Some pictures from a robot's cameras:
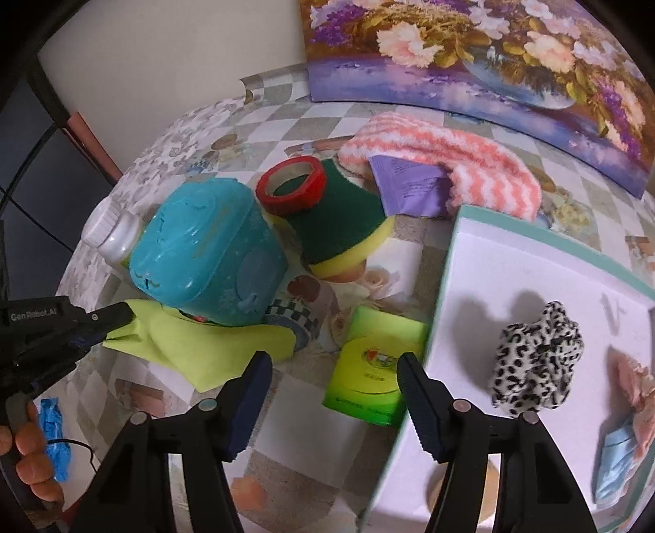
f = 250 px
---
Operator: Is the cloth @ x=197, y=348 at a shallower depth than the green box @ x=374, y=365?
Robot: No.
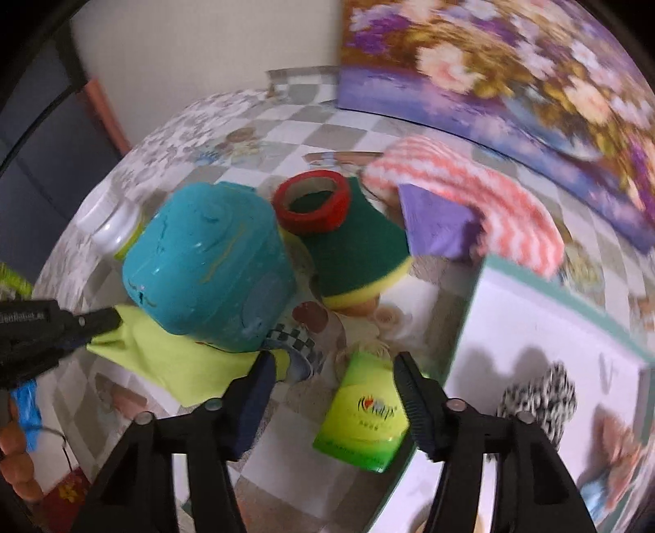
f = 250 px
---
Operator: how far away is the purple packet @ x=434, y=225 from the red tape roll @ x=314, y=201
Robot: 0.090 m.
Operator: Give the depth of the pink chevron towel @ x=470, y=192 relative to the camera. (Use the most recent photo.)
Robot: 0.163 m.
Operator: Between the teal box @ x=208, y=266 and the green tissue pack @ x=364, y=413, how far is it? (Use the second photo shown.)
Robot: 0.106 m.
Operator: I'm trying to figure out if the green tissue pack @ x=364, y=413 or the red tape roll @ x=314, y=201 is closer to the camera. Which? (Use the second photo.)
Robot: The green tissue pack.
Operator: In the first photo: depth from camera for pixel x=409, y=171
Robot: 0.164 m.
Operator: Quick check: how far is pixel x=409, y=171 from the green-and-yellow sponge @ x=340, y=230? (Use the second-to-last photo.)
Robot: 0.068 m.
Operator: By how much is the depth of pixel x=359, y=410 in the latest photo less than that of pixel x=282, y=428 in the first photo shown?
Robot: 0.024 m.
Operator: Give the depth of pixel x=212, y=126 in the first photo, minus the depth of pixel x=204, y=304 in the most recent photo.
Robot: 0.279 m.
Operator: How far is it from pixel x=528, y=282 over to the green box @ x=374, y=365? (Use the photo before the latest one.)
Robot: 0.135 m.
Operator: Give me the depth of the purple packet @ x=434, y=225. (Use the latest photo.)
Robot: 0.154 m.
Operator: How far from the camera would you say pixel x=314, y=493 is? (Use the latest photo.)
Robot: 0.121 m.
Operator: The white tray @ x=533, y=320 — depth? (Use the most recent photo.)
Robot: 0.149 m.
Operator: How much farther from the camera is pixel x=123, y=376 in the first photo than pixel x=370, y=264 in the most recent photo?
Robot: 0.031 m.
